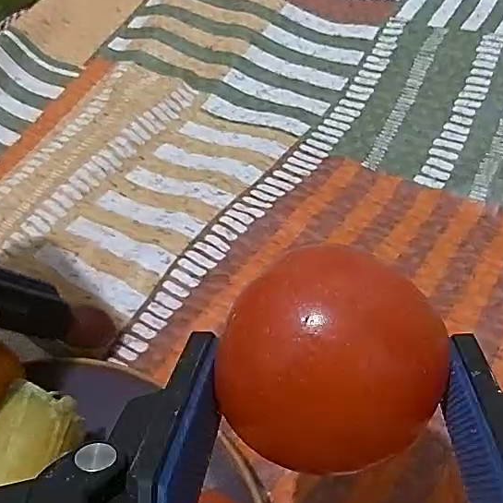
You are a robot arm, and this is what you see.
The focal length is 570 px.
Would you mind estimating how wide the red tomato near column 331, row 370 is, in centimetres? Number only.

4.5

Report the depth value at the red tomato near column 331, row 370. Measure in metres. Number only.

0.097

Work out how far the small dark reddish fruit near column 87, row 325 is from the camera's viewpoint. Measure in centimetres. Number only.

23.9

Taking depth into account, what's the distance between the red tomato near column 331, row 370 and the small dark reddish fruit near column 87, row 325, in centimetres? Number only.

18.0

